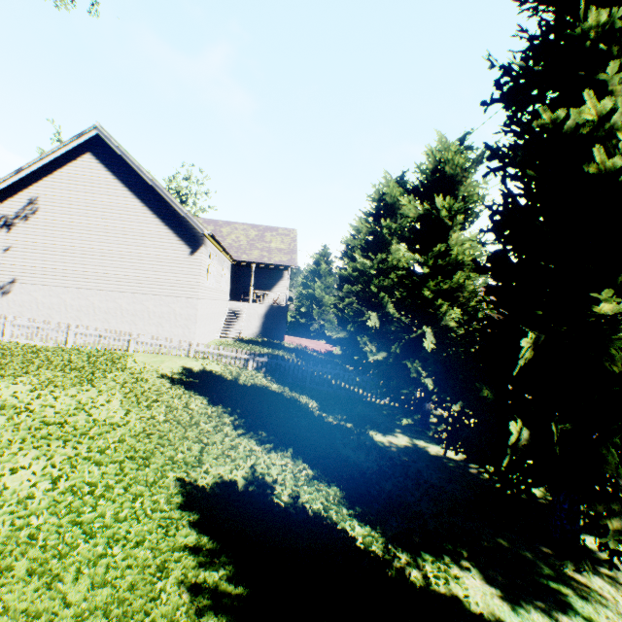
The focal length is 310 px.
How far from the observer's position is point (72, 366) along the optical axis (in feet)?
33.7

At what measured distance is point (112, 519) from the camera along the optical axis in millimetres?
4164

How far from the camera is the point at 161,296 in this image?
1570 centimetres

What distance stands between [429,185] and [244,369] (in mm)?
10320

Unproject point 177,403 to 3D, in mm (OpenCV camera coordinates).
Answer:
(-3652, 2537, 8500)

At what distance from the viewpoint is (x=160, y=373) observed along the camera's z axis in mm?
11172

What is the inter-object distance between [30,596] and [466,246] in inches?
458

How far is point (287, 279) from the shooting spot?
28.9 m

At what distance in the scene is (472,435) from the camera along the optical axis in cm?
528

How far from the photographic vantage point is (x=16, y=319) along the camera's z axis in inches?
534

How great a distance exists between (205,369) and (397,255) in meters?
10.6

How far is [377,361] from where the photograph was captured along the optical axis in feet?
36.7

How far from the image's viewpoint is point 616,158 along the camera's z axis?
413 centimetres

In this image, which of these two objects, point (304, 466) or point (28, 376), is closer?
point (304, 466)

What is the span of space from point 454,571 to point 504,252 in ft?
17.9

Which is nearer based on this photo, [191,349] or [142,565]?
[142,565]

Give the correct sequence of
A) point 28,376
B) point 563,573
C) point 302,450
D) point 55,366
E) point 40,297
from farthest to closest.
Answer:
1. point 40,297
2. point 55,366
3. point 28,376
4. point 302,450
5. point 563,573

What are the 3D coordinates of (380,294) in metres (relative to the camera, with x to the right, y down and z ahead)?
(3.49, -0.80, 15.60)

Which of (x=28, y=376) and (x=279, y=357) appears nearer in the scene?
(x=28, y=376)

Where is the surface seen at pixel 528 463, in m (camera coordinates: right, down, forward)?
(3.36, 2.35, 4.80)

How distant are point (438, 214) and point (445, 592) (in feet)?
32.5

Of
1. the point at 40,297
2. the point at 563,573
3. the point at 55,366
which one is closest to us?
the point at 563,573

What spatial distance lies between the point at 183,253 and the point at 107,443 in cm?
1159
